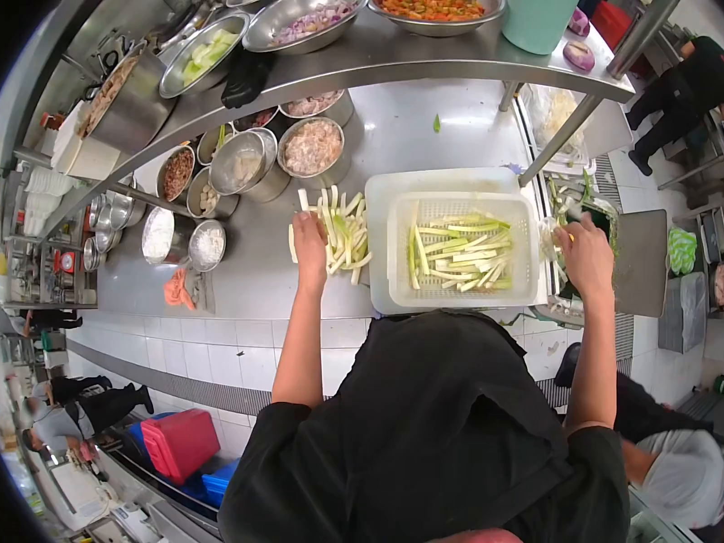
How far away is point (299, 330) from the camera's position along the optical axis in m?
0.462

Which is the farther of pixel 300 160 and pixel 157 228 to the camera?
pixel 157 228

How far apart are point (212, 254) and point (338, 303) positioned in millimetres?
457

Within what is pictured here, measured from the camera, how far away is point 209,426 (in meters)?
1.838

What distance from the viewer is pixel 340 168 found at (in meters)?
0.708

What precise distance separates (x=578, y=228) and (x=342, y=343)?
1.425m

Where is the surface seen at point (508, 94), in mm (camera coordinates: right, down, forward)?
(391, -492, 569)

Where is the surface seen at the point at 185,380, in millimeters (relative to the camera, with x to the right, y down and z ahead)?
(-1612, 965, 1982)

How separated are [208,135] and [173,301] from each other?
1.910 feet

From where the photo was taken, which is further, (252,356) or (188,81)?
(252,356)

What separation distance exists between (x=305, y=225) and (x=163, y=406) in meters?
2.823

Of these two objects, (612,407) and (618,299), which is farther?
(618,299)

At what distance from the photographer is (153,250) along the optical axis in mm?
782

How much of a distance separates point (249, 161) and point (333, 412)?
66.0cm

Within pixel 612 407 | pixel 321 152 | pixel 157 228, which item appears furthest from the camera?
pixel 157 228

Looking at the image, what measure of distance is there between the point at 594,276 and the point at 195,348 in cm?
248.7

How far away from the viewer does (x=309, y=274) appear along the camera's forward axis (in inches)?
18.49

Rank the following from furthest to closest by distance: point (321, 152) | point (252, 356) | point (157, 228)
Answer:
point (252, 356), point (157, 228), point (321, 152)

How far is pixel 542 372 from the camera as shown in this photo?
54.51 inches

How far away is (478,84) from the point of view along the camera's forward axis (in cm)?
67.5

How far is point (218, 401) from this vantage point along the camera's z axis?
1.900m

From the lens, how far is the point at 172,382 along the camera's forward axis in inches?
81.32

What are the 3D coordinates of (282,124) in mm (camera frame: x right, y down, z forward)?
(-235, -415, 689)
